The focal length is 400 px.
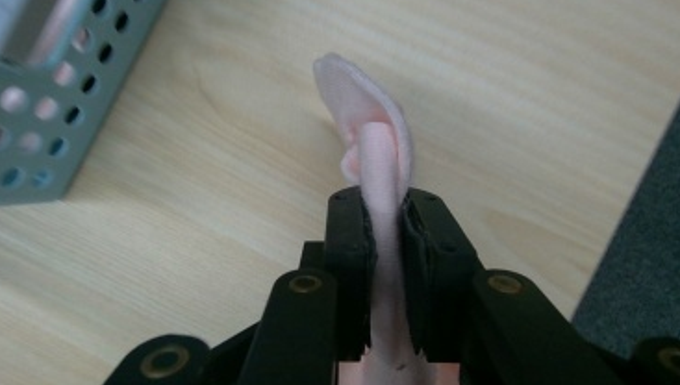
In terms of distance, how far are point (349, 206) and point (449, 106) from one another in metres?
0.11

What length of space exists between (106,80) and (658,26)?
255mm

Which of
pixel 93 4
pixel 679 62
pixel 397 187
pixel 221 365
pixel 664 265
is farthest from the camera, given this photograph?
pixel 664 265

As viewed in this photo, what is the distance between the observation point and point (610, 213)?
0.611 feet

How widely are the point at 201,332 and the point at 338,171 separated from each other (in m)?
0.10

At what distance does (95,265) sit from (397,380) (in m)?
0.17

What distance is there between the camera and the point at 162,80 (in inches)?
7.63

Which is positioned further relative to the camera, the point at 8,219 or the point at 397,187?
the point at 8,219

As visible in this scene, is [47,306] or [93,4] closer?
[93,4]

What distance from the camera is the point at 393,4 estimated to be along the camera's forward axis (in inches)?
7.50

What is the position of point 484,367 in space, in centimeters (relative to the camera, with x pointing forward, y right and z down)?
(6.8, 2.5, 3.0)

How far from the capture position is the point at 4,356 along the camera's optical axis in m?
0.20

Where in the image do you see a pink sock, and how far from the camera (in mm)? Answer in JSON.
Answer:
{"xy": [373, 132], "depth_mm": 118}

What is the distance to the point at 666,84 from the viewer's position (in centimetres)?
18.6

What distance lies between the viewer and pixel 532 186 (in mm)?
188

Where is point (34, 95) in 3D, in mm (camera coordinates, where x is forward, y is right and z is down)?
(147, -111, -35)

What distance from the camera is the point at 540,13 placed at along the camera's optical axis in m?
0.19

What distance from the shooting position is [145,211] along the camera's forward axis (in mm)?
194
